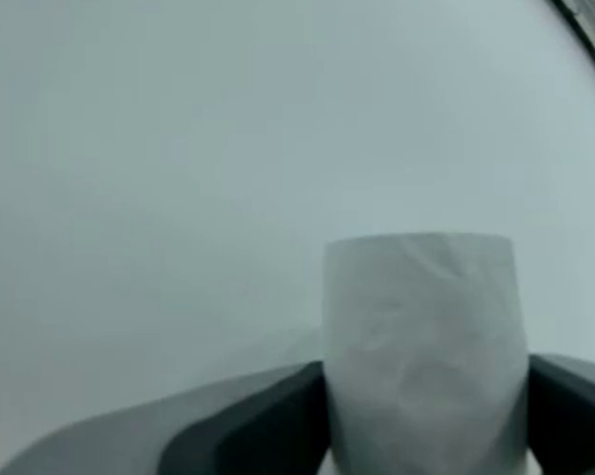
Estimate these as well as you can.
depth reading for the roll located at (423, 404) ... 76 mm
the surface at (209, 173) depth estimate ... 154 mm
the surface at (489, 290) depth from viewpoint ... 76 mm
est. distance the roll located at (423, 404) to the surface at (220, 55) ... 205 mm
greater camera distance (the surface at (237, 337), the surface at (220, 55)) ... the surface at (220, 55)
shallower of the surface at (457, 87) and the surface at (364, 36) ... the surface at (364, 36)
